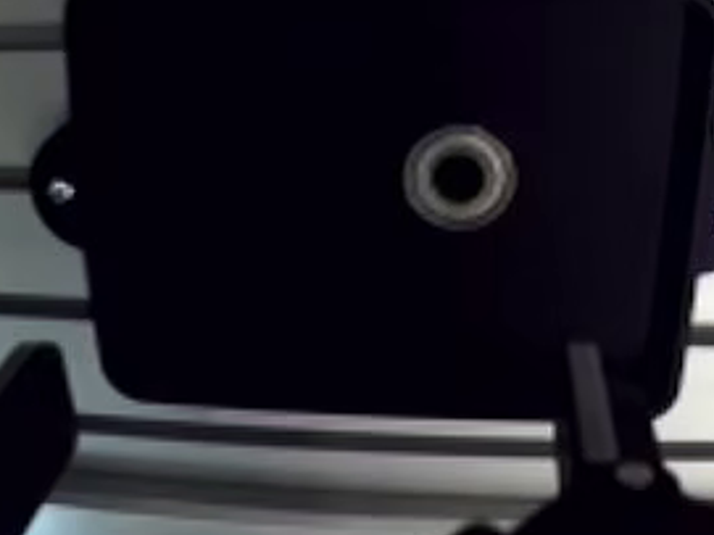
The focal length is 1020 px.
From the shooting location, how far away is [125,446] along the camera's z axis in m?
0.386

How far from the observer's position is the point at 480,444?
0.369m

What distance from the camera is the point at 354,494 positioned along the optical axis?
0.383 m

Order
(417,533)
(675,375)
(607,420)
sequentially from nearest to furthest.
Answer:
(607,420)
(675,375)
(417,533)

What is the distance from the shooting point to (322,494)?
0.385m

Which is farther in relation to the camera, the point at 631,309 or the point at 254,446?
the point at 254,446

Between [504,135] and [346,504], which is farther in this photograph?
[346,504]

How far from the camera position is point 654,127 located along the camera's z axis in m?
0.302

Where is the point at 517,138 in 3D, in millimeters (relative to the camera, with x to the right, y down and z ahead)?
(49, -40, 308)

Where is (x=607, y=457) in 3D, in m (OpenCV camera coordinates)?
(0.032, 0.025, 0.128)

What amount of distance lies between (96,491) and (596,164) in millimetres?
231

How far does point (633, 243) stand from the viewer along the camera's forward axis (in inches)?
12.52

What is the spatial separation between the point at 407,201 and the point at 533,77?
0.056m

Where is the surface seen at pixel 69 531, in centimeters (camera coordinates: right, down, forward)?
(-11.9, 10.7, 39.3)

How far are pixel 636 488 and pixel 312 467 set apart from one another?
0.272 m

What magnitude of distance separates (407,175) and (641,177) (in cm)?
7.4

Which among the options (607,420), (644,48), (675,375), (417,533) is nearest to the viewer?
(607,420)

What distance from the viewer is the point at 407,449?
1.222ft

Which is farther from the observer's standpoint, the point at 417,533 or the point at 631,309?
the point at 417,533

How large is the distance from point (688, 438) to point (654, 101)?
13.2 centimetres

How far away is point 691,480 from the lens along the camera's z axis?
36.4 cm

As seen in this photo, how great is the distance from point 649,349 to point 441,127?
104 millimetres

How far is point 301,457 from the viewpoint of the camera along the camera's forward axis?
1.243 ft
